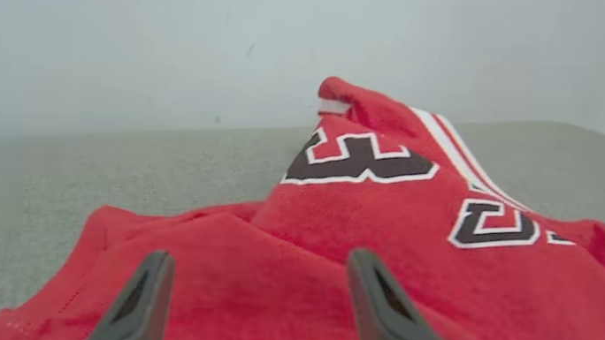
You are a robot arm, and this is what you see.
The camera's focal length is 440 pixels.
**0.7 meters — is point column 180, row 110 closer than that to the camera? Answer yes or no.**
yes

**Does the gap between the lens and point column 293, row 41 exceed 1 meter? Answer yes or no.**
no

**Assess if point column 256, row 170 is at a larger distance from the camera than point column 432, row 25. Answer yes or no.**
no

